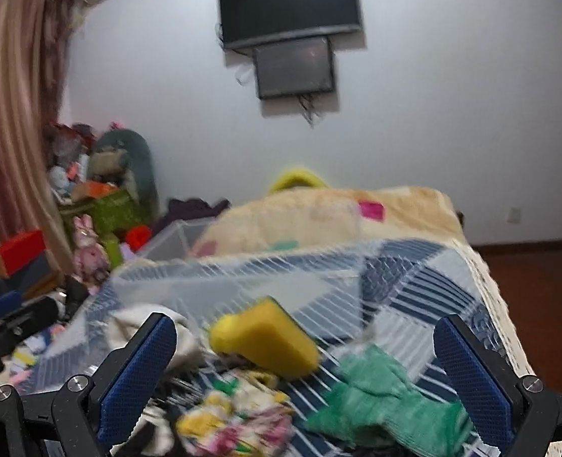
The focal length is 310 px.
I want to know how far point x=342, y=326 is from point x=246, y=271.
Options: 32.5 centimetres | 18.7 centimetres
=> 18.7 centimetres
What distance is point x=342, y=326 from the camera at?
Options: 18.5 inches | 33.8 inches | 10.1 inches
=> 10.1 inches
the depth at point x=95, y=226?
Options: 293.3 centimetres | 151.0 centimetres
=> 151.0 centimetres
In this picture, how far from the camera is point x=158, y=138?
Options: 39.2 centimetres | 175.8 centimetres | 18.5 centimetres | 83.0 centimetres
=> 175.8 centimetres
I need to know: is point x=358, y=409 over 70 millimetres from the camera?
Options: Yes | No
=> Yes
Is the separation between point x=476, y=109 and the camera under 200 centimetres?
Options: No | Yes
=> Yes
